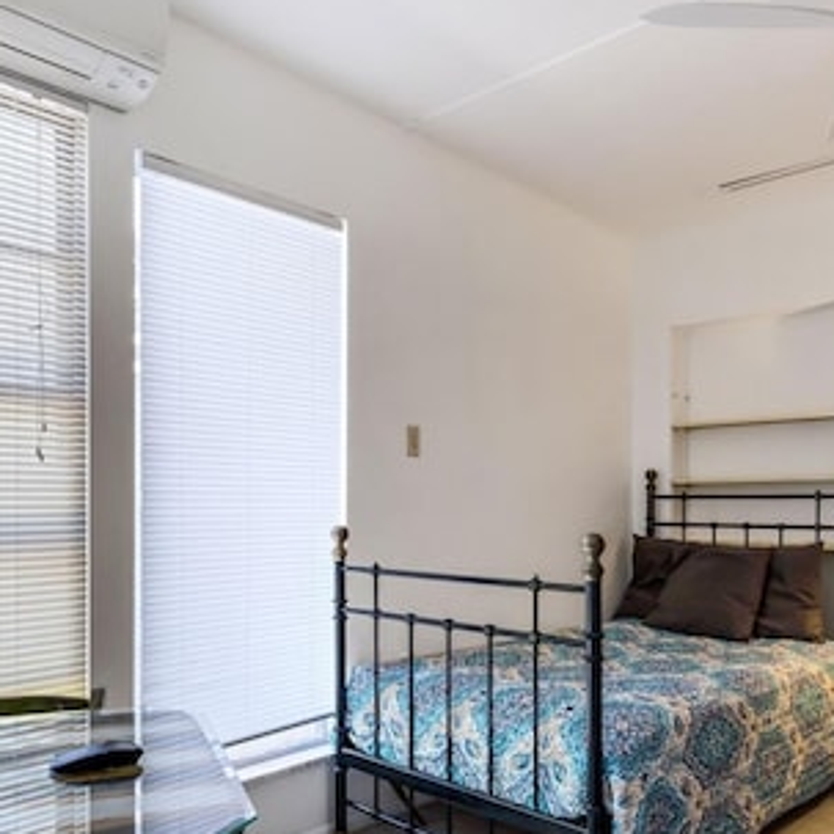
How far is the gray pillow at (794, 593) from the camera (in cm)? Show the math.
Edge pixels: (789, 545), (789, 639)
Actual size ≈ 38.7 cm
Size in the image = 639 − 545 = 94 px
Focal length ≈ 800 px
Distance = focal length × actual size ÷ size in the image = 800 × 38.7 ÷ 94 = 329.4 cm
